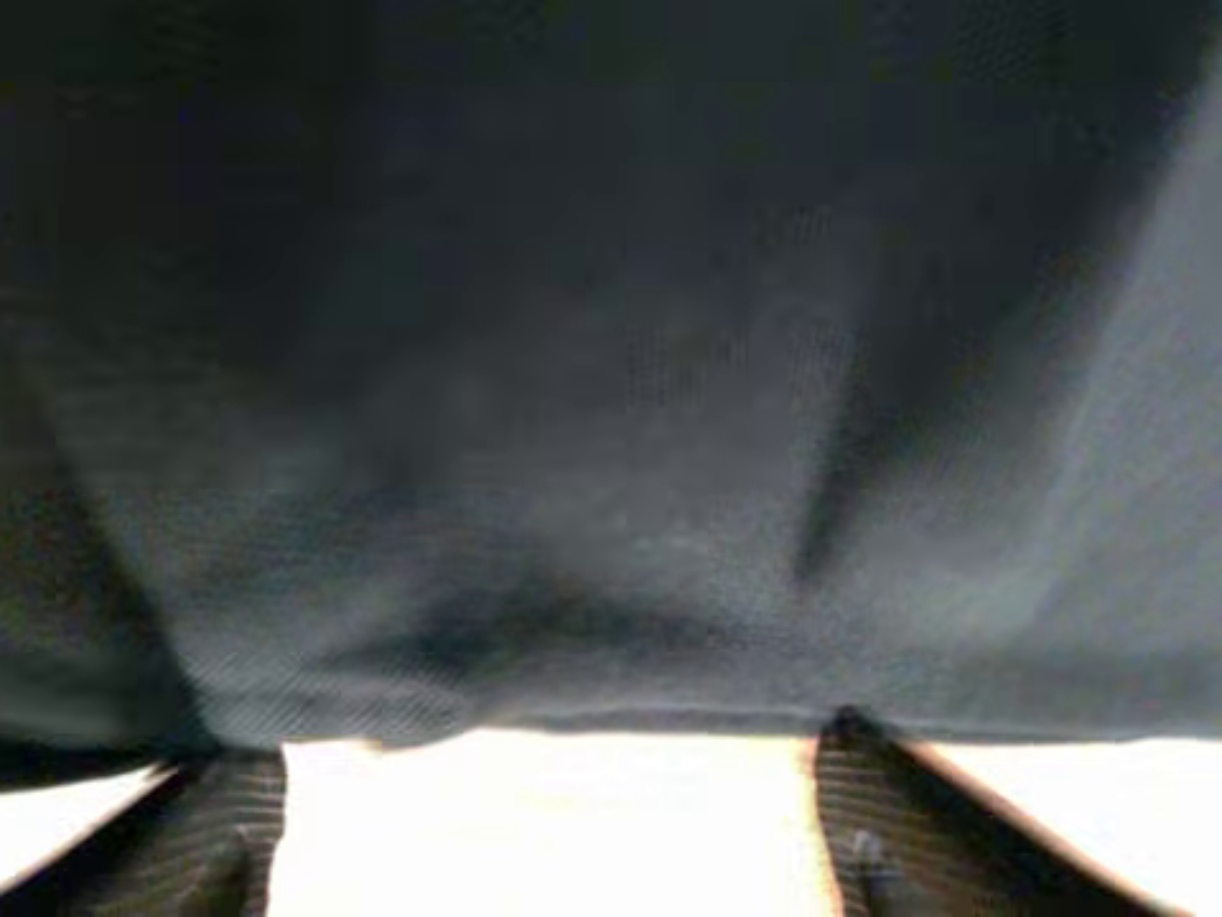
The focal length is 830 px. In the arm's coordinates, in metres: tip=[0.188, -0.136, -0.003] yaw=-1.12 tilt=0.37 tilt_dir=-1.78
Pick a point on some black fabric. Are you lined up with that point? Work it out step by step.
Black fabric: at (576, 365)
Spot straight below the gripper: (535, 727)
Error right in the picture ≈ 0.005 m
Error up in the picture ≈ 0.047 m
Picture right, in the arm's axes = (cos(yaw), sin(yaw)) = (cos(-1.12), sin(-1.12)) = (0.436, -0.900)
Picture up, in the arm's axes = (-sin(yaw), cos(yaw)) = (0.900, 0.436)
Move = error right × picture right + error up × picture up = 0.005 × (0.436, -0.900) + 0.047 × (0.900, 0.436) = (0.044, 0.016) m
Goal = tip + move = (0.188, -0.136) + (0.044, 0.016) = (0.232, -0.120) m
Length of the move = √(0.044² + 0.016²) = 0.047 m
Lined up (within 0.02 m)? 0.047 ≥ 0.02, so no
